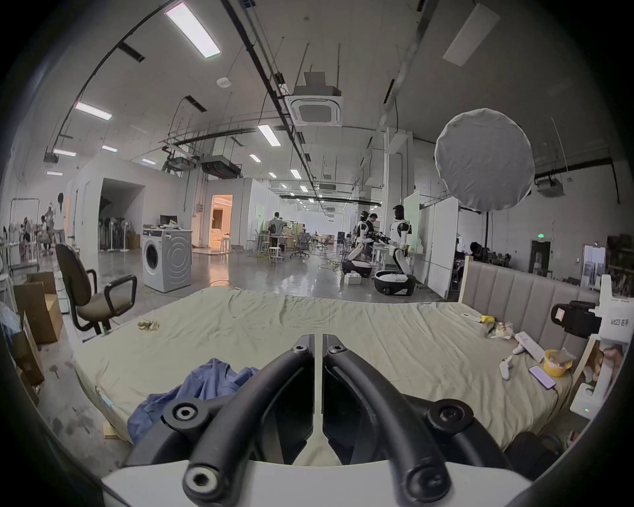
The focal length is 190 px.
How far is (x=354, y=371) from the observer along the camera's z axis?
0.226ft

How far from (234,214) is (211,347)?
23.365ft

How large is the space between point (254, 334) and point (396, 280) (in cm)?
273.8

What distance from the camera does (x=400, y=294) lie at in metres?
2.927

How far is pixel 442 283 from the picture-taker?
279.0 centimetres

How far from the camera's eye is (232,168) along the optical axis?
6.303 metres

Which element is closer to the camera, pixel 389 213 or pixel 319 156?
pixel 389 213

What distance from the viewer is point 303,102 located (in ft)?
8.553

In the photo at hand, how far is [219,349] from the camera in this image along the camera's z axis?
55.6 centimetres

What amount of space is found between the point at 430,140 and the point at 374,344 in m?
7.487

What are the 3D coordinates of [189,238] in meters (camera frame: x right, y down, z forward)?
(-1.847, -0.233, 2.299)

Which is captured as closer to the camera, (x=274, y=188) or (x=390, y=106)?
(x=390, y=106)

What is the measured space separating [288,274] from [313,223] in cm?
350.0

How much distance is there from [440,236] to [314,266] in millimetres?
3375

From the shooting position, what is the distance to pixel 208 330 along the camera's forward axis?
0.662 m

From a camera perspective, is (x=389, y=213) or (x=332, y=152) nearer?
(x=389, y=213)

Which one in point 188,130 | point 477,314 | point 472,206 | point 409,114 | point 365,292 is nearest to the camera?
point 477,314

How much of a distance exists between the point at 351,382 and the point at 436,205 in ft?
13.363

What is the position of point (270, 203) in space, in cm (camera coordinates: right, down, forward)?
(-193.7, -211.8, 750.3)

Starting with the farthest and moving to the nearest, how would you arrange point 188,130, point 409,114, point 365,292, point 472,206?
point 188,130
point 409,114
point 365,292
point 472,206

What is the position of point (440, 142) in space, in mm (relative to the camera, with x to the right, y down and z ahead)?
(912, -830, 1030)

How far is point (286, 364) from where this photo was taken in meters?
0.074

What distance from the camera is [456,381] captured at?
0.416 metres
